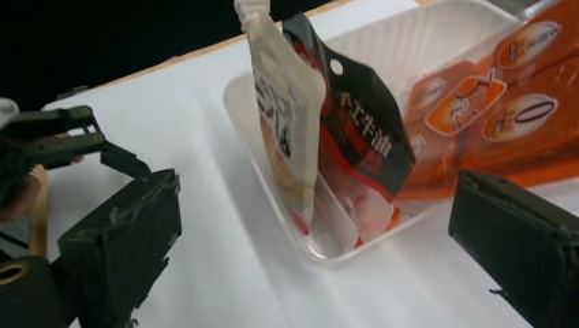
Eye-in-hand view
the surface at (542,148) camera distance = 0.149 m.
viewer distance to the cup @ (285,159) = Cup not found.
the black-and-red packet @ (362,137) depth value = 0.155 m.
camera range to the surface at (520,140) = 0.157 m.
